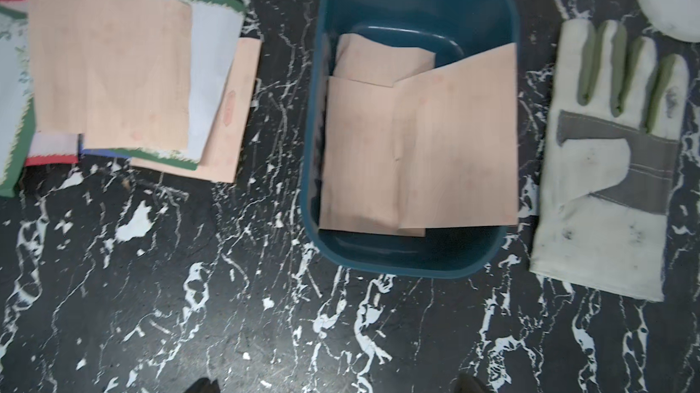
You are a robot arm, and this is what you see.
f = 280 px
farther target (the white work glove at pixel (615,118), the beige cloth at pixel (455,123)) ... white work glove
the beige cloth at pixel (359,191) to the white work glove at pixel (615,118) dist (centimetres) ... 28
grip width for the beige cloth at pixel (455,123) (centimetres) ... 10
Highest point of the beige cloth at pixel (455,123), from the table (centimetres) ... 7
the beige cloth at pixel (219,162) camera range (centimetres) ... 28
